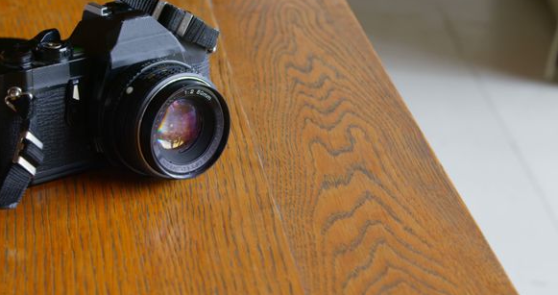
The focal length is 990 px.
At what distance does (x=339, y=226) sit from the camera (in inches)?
24.7

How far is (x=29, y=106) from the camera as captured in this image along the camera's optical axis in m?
0.63

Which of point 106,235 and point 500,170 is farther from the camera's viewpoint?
point 500,170

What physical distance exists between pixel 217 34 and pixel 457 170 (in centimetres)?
81

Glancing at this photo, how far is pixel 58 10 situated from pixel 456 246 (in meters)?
0.50

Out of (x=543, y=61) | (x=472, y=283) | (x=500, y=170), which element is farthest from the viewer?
(x=543, y=61)

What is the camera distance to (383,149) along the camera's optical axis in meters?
0.71

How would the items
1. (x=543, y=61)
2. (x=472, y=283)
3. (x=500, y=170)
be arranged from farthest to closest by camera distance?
(x=543, y=61)
(x=500, y=170)
(x=472, y=283)

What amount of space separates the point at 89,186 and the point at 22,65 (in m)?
0.10

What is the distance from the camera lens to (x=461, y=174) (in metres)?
1.43

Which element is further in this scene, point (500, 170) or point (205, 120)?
point (500, 170)

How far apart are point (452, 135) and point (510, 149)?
9 cm

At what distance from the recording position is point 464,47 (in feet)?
5.97

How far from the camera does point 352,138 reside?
0.72 meters

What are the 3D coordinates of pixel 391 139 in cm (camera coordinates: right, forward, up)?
(8, 72, 1)

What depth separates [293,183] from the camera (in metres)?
0.67

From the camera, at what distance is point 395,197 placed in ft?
2.15

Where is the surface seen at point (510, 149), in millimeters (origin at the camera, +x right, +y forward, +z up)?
(351, 1493, -3)

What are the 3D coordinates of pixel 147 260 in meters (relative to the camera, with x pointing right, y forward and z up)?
(-0.08, 0.60, -0.07)

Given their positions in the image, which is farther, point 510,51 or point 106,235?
point 510,51

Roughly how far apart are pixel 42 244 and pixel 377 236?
206 mm

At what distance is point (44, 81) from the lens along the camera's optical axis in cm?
64

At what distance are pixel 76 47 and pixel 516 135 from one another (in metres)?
1.01
